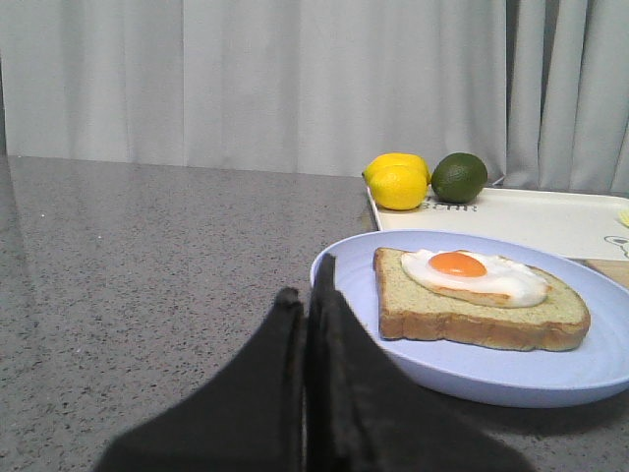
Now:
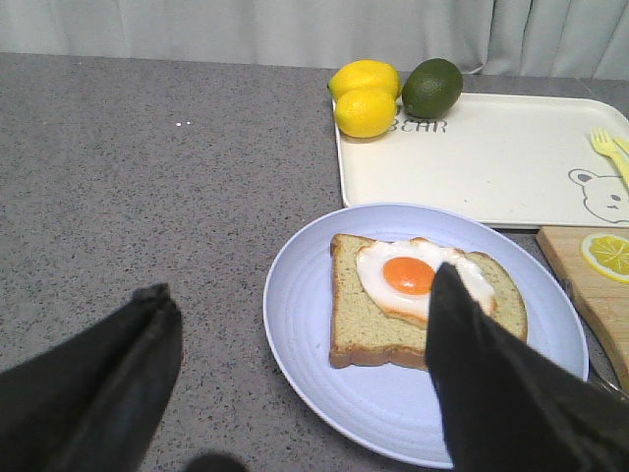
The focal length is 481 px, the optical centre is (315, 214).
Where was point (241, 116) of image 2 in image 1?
[283, 197]
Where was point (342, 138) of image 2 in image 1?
[377, 208]
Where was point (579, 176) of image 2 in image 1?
[615, 240]
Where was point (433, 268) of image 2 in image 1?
[481, 262]
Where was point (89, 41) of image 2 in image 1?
[154, 151]
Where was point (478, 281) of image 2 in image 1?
[528, 274]
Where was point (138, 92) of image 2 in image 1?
[191, 182]
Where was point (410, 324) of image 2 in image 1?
[462, 301]
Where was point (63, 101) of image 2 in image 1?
[125, 184]
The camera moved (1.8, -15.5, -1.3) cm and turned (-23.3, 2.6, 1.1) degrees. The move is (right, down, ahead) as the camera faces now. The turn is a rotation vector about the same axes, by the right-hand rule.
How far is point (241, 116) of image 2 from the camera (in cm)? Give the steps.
Match in image 1: (283, 197)
Lens distortion: small
With the camera's turn undone = (283, 197) rotated by (23.3, -2.6, -1.1) degrees = (254, -13)
Parallax in y = -13 - 116 = -129 px
Pixels from centre = -13 - 214 = -227 px
Depth = (focal length · move down - pixels from centre · move ahead) / parallax = (481 · (-15.5) - (-227) · (-1.3)) / (-129) = (-7455.5 - 295.1) / (-129) = -7750.6 / (-129) = 60.1 cm
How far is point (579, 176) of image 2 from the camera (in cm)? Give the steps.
Match in image 1: (615, 240)
Lens distortion: small
With the camera's turn undone = (615, 240) rotated by (23.3, -2.6, -1.1) degrees = (602, 33)
Parallax in y = 33 - 176 = -143 px
Pixels from centre = 33 - 214 = -181 px
Depth = (focal length · move down - pixels from centre · move ahead) / parallax = (481 · (-15.5) - (-181) · (-1.3)) / (-143) = (-7455.5 - 235.3) / (-143) = -7690.8 / (-143) = 53.8 cm
